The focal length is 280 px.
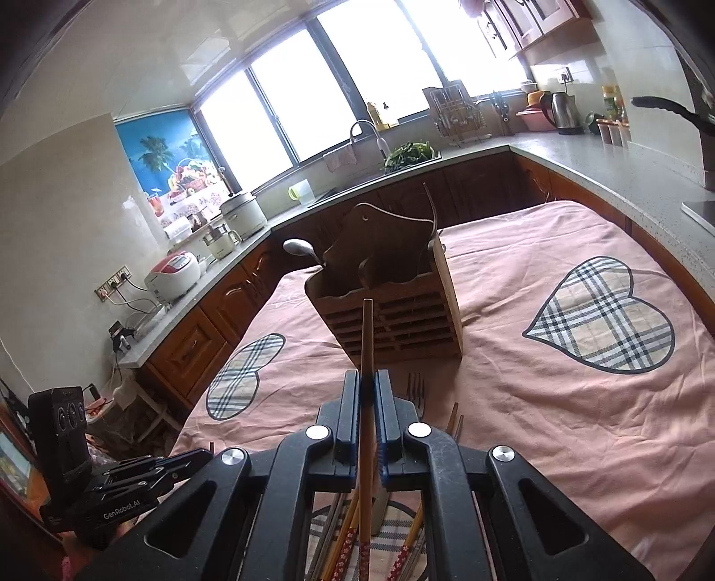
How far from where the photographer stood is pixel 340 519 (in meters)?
0.196

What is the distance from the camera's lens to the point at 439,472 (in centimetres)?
6.1

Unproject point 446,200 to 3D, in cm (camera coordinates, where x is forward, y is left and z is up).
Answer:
(125.6, -41.4, 52.6)

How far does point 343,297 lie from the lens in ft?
0.955

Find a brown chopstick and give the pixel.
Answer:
[368, 340]

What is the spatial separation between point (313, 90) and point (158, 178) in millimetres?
1359

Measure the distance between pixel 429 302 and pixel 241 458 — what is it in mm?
230

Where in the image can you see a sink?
[356,183]

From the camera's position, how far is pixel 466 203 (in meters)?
1.232

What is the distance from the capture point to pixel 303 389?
36.3cm

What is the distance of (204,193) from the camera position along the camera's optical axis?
1.901 meters

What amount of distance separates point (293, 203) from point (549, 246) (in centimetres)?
201.4

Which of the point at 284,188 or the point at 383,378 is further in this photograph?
the point at 284,188

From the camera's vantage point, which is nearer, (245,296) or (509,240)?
(509,240)

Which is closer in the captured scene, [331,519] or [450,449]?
[450,449]

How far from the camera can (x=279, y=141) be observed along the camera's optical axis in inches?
74.91

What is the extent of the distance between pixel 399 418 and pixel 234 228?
72.89 inches

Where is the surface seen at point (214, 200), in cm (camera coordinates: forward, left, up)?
(200.3, 128.4, 91.4)

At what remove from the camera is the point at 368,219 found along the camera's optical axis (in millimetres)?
296
